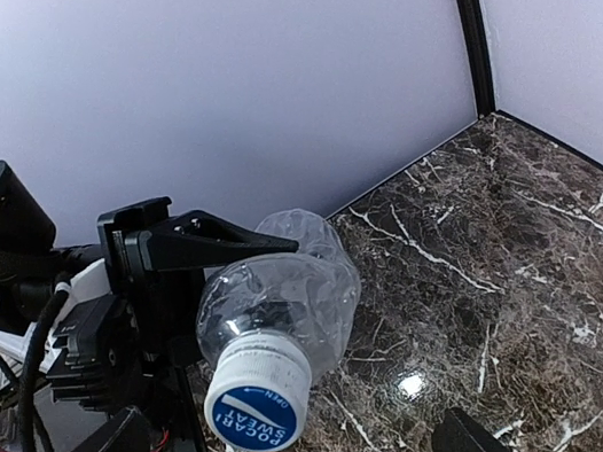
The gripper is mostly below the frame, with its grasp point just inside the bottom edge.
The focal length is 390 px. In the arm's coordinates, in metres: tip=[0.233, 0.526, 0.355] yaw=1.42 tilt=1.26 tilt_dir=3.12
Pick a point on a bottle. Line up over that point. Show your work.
Bottle: pixel (275, 313)
Spot straight below the gripper: (306, 441)
Gap right in the image ≈ -0.013 m
Gap up in the image ≈ 0.050 m
Image right, in the arm's axes = (cos(yaw), sin(yaw)) = (cos(1.42), sin(1.42)) = (0.150, 0.989)
Image up, in the arm's axes = (-sin(yaw), cos(yaw)) = (-0.989, 0.150)
Move = gap right * image right + gap up * image up = -0.013 * (0.150, 0.989) + 0.050 * (-0.989, 0.150) = (-0.051, -0.005) m
Target = tip + move = (0.233, 0.526) + (-0.051, -0.005) = (0.182, 0.521) m
Distance to move = sqrt((-0.051)^2 + (-0.005)^2) = 0.051 m
Lined up before moving (within 0.02 m)? 0.051 >= 0.02, so no
